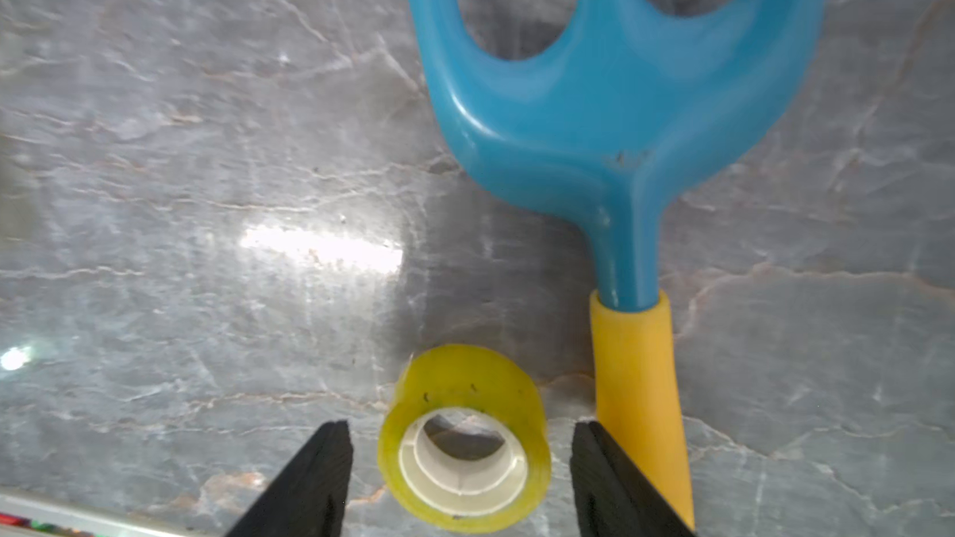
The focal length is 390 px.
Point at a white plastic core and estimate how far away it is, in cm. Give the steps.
Pixel: (463, 487)
Endpoints: (403, 435), (522, 490)
Span in pixels = √((522 − 403)² + (490 − 435)²) = 131 px
Real span ≈ 3.6 cm
Depth = focal length × real span / span in pixels = 390 × 3.6 / 131 = 10.7 cm
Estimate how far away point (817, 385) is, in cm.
11.0
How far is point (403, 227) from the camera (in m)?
0.108
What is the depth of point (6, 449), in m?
0.149
